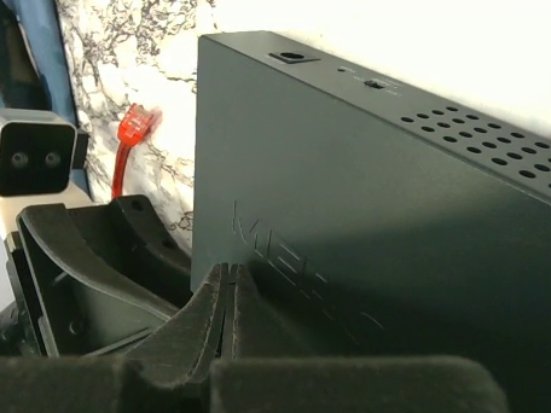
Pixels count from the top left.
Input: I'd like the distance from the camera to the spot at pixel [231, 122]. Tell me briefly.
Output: The distance between the lens and the spot at pixel [231, 122] is 13.6 cm.
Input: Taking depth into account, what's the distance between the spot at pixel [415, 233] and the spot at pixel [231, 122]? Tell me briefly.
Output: From the spot at pixel [415, 233] to the spot at pixel [231, 122] it is 6.6 cm.
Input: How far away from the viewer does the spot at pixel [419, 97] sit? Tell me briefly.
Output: The distance from the camera to the spot at pixel [419, 97] is 10.7 cm.
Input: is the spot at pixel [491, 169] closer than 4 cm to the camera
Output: no
